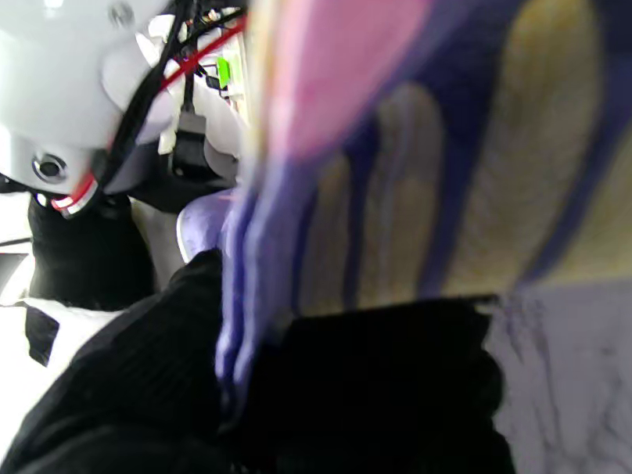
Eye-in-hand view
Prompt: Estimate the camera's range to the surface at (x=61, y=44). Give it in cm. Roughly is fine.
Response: Around 12 centimetres.

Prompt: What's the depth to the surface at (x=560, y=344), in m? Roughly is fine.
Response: 0.16 metres.

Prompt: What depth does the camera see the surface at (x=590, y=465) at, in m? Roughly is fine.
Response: The camera is 0.15 metres from the surface at (x=590, y=465).

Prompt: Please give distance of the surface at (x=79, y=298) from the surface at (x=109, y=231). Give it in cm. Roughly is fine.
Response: That's roughly 4 centimetres.

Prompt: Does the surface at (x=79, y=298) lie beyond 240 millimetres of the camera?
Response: no

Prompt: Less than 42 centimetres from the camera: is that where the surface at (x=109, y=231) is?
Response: yes

